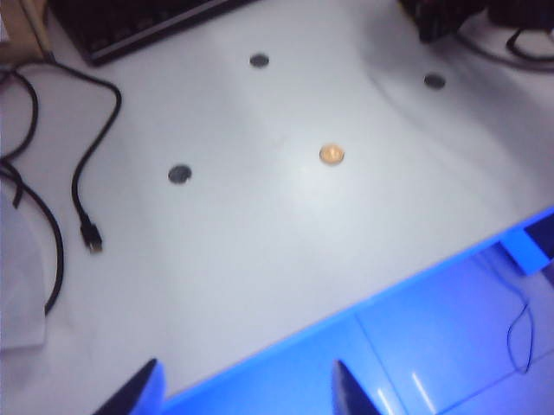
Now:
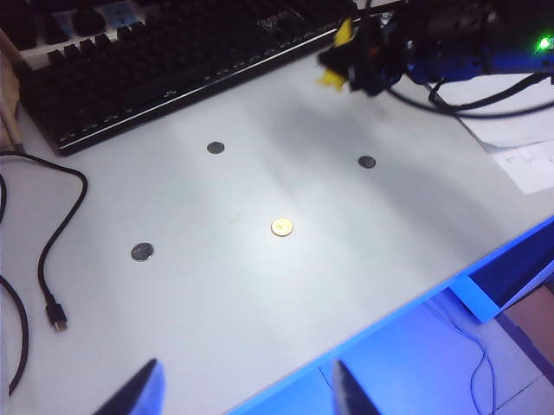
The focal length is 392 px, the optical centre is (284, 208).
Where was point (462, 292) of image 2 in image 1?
[512, 244]
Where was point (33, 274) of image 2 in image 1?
[67, 192]
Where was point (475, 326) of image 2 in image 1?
[519, 278]
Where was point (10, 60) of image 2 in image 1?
out of view
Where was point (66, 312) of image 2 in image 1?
[101, 233]
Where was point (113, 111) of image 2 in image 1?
[147, 15]
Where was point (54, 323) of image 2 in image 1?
[89, 244]
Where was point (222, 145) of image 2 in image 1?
[267, 58]
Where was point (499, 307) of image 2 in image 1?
[549, 259]
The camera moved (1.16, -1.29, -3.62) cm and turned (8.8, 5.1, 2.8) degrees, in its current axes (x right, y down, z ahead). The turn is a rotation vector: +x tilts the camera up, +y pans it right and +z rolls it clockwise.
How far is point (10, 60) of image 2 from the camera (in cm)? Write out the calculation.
Match in image 1: out of view, so can't triangulate
Depth ≈ 42.2 cm
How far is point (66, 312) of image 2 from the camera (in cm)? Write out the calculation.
Match in image 1: (101, 233)
Lens distortion: small
With the camera's turn undone = (101, 233) rotated by (-8.8, -5.1, -2.8) degrees = (54, 308)
Shift in x = 54 - 66 = -12 px
Pixels from centre = 54 - 284 = -230 px
Depth = (focal length × move right - pixels from centre × move ahead) / shift = (392 × 1.16 - (-230) × (-3.62)) / (-12) = (454.72 - 832.6) / (-12) = -377.88 / (-12) = 31.5 cm
